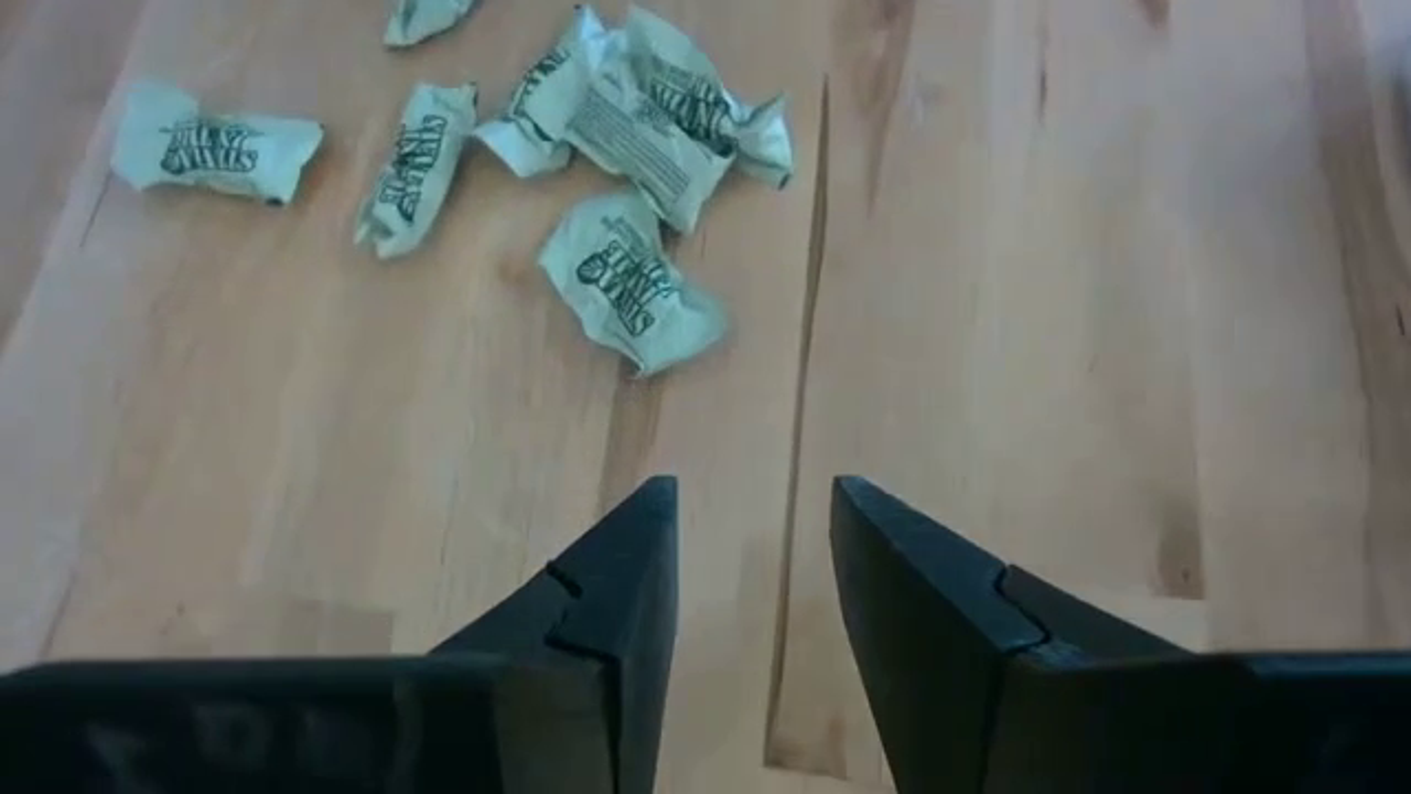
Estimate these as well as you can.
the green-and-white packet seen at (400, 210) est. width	1.7 centimeters
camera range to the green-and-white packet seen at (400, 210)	18.4 centimeters
